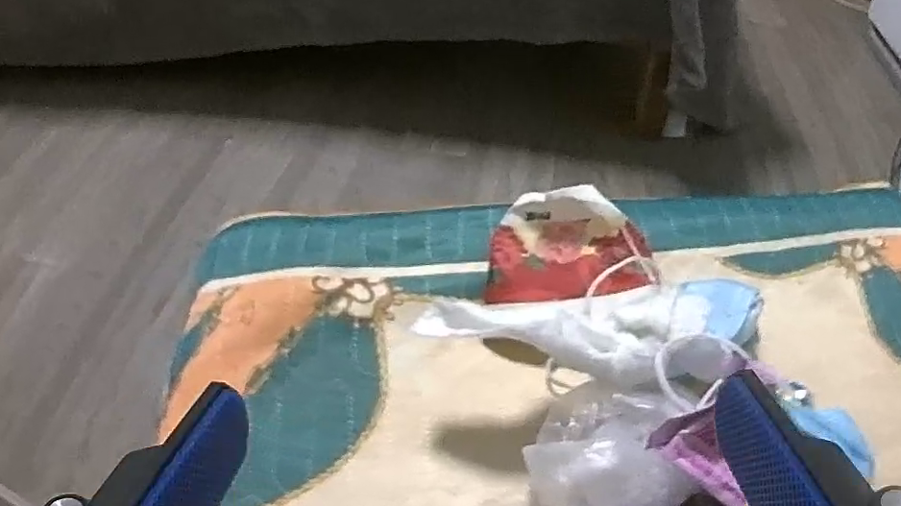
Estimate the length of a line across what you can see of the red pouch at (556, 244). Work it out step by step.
True size ~ 8.4 cm
Edge pixels: (488, 253), (643, 234)
Size in pixels = sqrt((643 - 488)**2 + (253 - 234)**2) = 156 px
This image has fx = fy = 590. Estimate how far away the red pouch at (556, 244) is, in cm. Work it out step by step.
Depth = focal length * true size / size in pixels = 590 * 8.4 / 156 = 31.8 cm
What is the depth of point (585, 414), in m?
0.244
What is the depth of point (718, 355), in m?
0.247
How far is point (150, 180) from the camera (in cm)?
75.4
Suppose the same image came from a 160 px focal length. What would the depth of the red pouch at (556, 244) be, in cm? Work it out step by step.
Depth = focal length * true size / size in pixels = 160 * 8.4 / 156 = 8.6 cm
